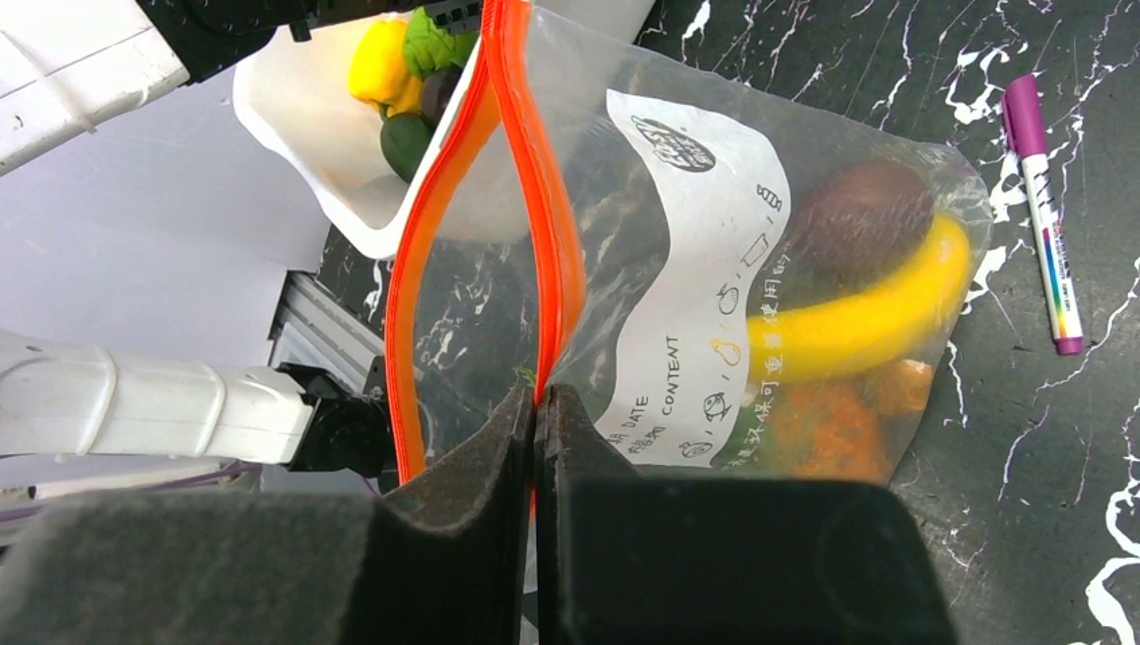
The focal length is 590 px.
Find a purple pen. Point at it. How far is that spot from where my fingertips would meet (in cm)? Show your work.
Where the fingertips would meet: pixel (538, 396), depth ≈ 14.9 cm
Purple pen: pixel (1043, 262), depth ≈ 28.6 cm
Ahead = object depth − fingertip depth = 28.6 − 14.9 = 13.7 cm
Right of the fingertips ≈ 24.3 cm
Down from the fingertips ≈ -5.0 cm
Total distance = √(ahead² + right² + down²) = √(13.7² + 24.3² + (-5.0)²) = 28.3 cm
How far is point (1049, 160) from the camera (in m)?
0.291
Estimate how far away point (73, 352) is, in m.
0.332
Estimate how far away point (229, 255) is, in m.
0.661
